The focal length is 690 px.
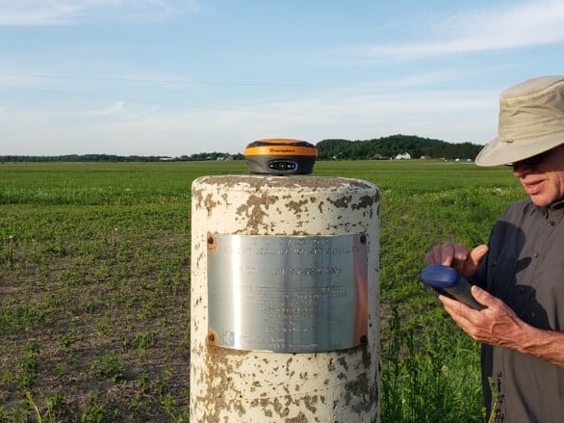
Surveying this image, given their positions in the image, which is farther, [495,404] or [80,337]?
[80,337]

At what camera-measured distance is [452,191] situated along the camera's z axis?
38952 millimetres

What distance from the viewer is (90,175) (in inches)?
2299

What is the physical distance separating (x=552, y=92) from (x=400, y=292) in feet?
26.3

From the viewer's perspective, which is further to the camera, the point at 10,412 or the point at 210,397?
the point at 10,412

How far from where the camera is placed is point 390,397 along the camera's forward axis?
351 centimetres

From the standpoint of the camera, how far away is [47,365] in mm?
6625

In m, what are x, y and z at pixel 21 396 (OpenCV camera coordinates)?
(-2.19, 1.56, 5.81)

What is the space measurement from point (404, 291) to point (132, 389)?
17.1 ft

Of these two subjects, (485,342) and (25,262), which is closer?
(485,342)

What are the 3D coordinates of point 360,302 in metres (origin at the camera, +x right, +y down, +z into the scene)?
(0.23, 0.27, 2.09)

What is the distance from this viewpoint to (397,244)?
15399 millimetres

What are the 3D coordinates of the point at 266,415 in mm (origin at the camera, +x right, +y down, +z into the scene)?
(-48, 590, 2043)

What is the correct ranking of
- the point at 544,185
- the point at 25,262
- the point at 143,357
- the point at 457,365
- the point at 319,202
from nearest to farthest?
the point at 319,202, the point at 544,185, the point at 457,365, the point at 143,357, the point at 25,262

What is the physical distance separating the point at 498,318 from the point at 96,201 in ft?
98.7

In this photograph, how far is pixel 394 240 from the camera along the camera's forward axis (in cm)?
1621

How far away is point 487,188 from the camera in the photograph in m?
40.8

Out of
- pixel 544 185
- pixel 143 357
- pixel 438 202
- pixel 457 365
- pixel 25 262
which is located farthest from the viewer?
pixel 438 202

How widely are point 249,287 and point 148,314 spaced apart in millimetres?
7070

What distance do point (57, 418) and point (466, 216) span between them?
64.0 feet

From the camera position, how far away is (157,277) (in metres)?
11.3

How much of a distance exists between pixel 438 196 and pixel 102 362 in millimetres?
30617

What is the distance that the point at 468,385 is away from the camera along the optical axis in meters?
4.43
